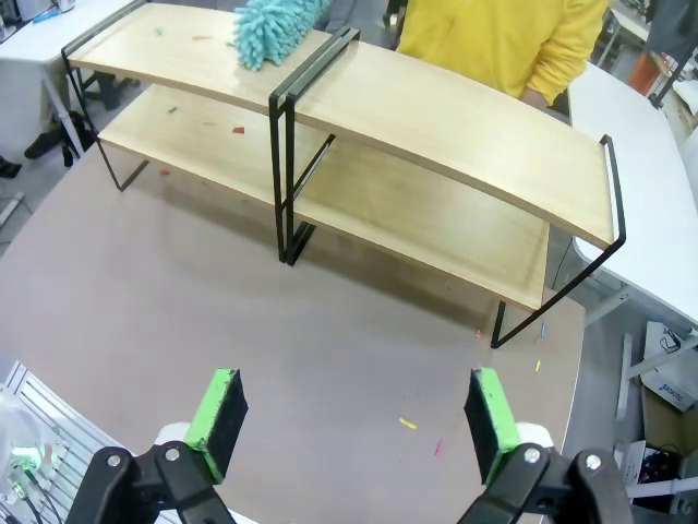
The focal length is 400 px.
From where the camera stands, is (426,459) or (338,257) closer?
(426,459)

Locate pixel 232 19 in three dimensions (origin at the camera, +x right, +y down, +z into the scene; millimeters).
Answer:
(-181, -389, 504)

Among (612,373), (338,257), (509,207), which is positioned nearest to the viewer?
(509,207)

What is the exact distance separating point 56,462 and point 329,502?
1.887 feet

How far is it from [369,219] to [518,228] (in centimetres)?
24.9

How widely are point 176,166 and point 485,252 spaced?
506 millimetres

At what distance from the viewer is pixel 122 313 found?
0.614m

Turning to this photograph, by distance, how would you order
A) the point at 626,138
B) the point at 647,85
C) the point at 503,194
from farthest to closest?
1. the point at 647,85
2. the point at 626,138
3. the point at 503,194

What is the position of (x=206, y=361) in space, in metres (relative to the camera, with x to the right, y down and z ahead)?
(-0.232, 0.149, 0.599)

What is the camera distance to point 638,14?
2563mm

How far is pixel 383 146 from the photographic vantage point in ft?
1.315

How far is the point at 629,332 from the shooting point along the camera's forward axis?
67.20 inches

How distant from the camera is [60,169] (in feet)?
5.629

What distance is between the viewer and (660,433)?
1.400m

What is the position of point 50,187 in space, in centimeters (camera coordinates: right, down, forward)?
(-161.4, -44.8, 165.5)

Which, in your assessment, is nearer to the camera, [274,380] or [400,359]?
[274,380]

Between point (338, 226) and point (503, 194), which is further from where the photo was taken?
point (338, 226)

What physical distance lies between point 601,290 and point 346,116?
1898 millimetres

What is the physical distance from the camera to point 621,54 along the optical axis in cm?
248.6

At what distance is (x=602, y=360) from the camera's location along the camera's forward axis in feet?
5.304

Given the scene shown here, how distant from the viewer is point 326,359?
0.628 metres

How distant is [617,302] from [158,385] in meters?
1.187

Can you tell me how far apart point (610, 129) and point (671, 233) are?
1.421 ft
